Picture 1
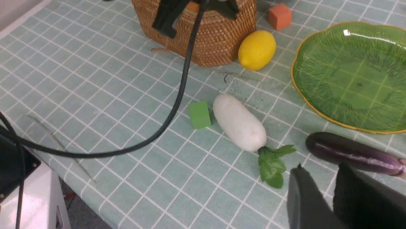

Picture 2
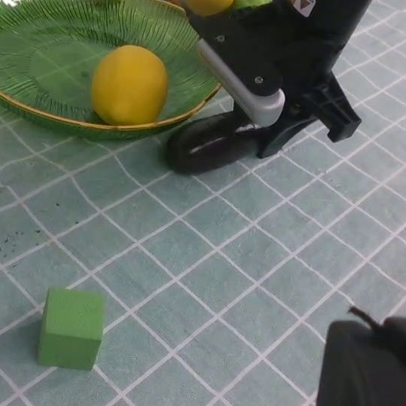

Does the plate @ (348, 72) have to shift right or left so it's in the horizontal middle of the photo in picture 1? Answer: left
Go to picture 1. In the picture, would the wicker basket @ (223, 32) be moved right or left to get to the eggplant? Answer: right
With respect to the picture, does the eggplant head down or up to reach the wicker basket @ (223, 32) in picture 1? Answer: up
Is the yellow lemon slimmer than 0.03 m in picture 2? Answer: nope
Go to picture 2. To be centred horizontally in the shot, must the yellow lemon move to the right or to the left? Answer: right
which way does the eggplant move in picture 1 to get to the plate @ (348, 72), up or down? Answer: up
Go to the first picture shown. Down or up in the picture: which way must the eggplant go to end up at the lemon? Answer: up
